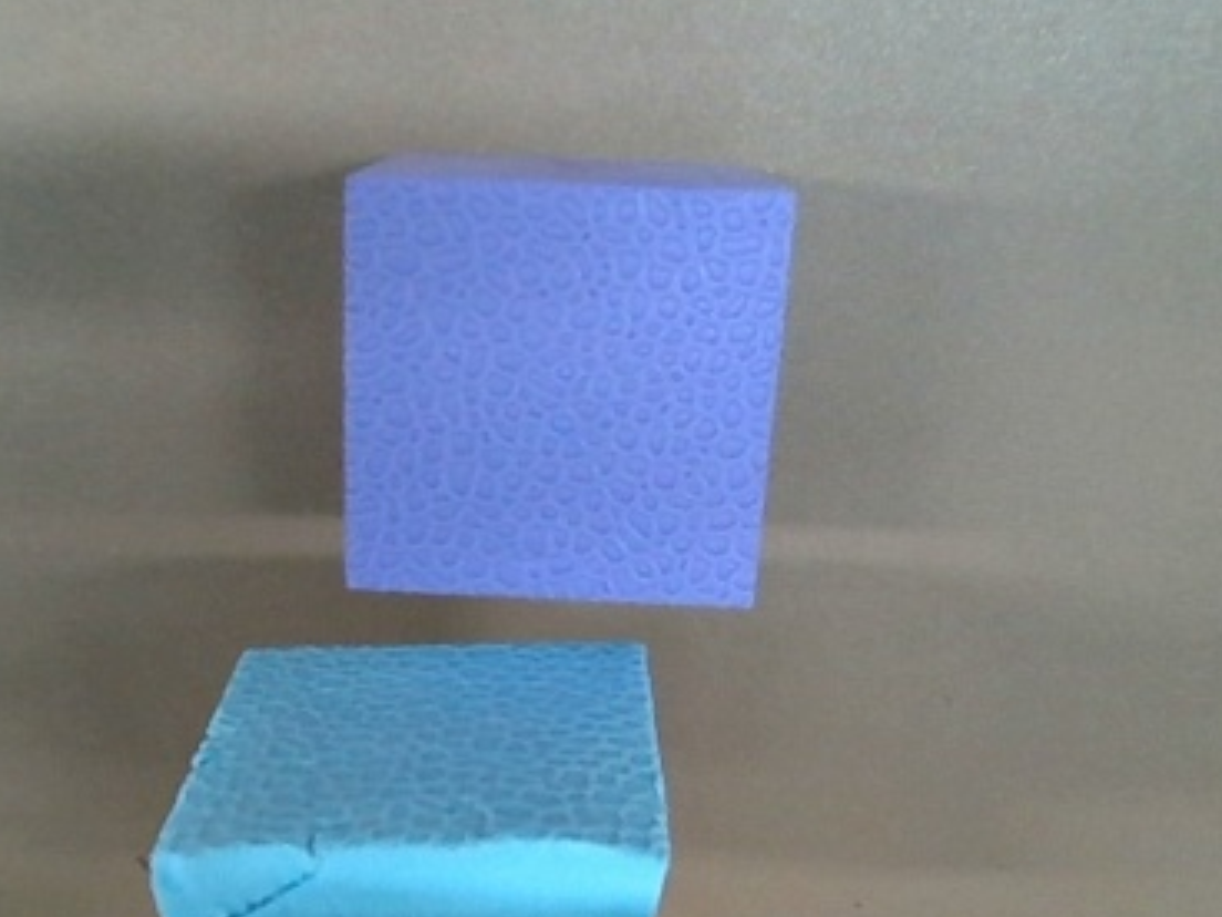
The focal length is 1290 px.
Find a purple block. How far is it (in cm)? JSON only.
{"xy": [562, 323], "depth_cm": 17.4}
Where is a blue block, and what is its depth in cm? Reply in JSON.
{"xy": [416, 845], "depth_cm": 13.9}
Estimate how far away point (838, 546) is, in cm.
24.8
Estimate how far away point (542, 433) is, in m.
0.179
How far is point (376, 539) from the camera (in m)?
0.186
